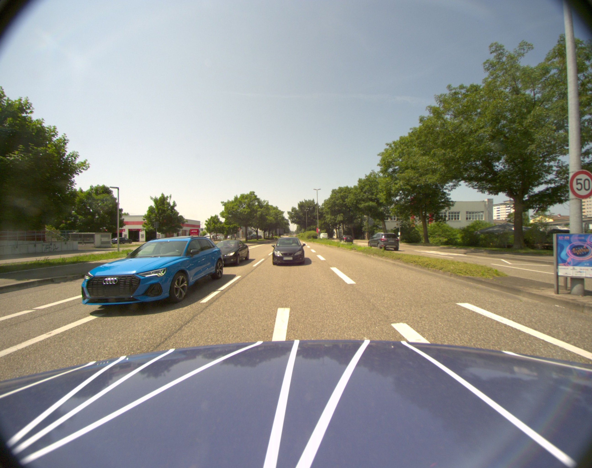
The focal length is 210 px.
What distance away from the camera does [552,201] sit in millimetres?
15908

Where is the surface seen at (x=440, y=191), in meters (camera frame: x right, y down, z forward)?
(18.35, -5.68, 26.54)

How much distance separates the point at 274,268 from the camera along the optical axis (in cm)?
1062

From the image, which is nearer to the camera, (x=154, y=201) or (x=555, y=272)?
(x=555, y=272)

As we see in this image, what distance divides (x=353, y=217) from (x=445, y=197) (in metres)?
39.7

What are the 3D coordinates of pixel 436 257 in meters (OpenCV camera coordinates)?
(9.75, 1.45, 14.55)

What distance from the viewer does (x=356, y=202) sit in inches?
1604

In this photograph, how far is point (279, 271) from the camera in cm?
966

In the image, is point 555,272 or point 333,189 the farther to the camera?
point 333,189

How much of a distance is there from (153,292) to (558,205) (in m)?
26.9

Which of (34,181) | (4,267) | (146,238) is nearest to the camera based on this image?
(34,181)

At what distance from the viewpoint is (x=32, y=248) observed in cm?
1765

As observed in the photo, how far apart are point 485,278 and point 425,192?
20.5m

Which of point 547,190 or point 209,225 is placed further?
point 209,225

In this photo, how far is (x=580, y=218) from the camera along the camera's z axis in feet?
74.0

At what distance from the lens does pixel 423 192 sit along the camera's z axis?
928 inches

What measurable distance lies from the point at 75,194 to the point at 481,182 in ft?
96.1

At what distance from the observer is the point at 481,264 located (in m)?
11.3

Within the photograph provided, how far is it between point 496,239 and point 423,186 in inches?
372

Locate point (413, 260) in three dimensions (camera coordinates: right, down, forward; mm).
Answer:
(5203, 1097, 9324)

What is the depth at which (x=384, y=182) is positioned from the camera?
2652cm

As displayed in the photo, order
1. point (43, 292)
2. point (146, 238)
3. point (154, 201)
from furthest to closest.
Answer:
point (146, 238), point (154, 201), point (43, 292)

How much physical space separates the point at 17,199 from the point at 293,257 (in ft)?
41.0
